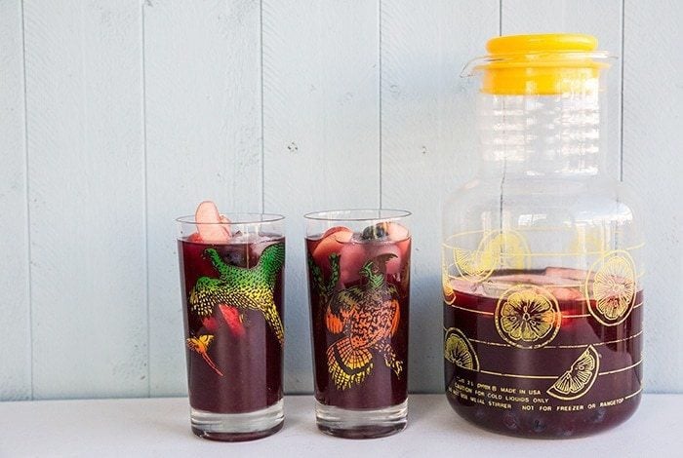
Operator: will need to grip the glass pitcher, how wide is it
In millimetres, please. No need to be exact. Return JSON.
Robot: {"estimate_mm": 132}
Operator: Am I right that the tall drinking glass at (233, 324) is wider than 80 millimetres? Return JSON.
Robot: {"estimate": false}
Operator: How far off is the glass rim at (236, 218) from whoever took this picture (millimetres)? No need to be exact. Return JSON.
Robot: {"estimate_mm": 911}
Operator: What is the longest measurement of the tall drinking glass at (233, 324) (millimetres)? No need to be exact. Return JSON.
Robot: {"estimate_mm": 147}
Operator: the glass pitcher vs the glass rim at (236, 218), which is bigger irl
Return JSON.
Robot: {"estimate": "glass pitcher"}
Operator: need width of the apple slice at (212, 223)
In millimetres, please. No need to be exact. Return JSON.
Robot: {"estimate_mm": 20}
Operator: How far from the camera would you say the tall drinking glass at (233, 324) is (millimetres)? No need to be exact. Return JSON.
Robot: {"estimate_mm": 841}
